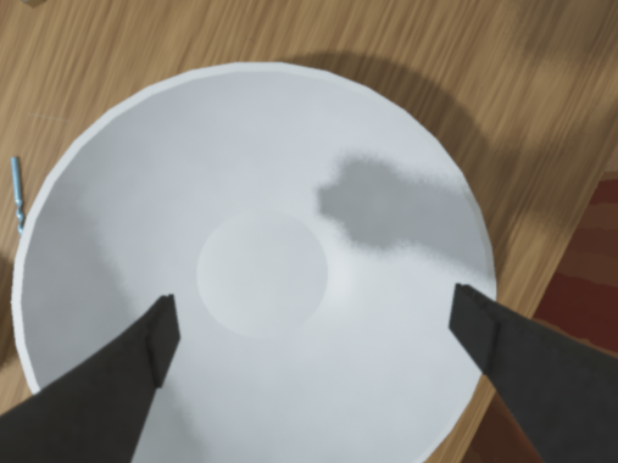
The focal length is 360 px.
[request] Should you shift left or right to be lined up with the bowl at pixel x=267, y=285?
[reply] left
[request] In the left-right direction, how far is the drill bit from the fingers (centimeters)?
[reply] 15.2 centimeters left
[request] What's the remaining forward stroke to the drill bit (centimeters)?
[reply] 10.9 centimeters
[request] What is the lateral distance, with direction, from the gripper tips to the spot at pixel x=38, y=123 (centimeters)?
[reply] 14.0 centimeters left
